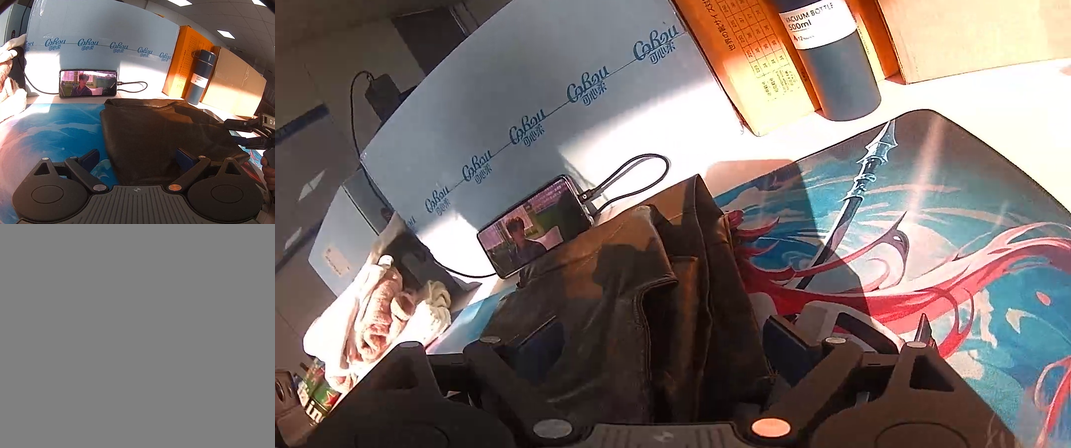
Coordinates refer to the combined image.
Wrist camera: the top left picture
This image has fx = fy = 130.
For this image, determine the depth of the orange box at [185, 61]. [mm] 430 millimetres.
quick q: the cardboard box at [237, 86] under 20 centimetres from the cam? No.
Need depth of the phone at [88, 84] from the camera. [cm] 31.3 centimetres.
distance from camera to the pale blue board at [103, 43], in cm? 28.8 centimetres.
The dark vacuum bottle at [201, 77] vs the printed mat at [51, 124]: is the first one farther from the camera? Yes.
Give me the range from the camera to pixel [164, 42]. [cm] 37.2 centimetres.
